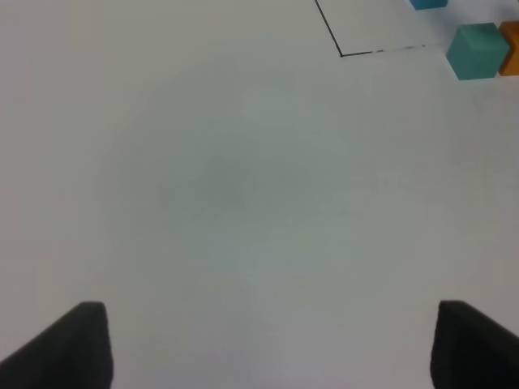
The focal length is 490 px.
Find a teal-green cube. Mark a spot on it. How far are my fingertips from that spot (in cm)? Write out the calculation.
Where the fingertips would meet: at (277, 317), depth ≈ 12.4 cm
Teal-green cube: at (478, 50), depth ≈ 50.2 cm
Forward = object depth - fingertip depth = 50.2 - 12.4 = 37.8 cm
Right of the fingertips ≈ 21.4 cm
Down from the fingertips ≈ -17.9 cm
Straight-line distance = √(forward² + right² + down²) = √(37.8² + 21.4² + (-17.9)²) = 47.0 cm
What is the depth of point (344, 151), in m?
0.46
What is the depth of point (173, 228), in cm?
40.0
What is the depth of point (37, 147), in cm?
43.9
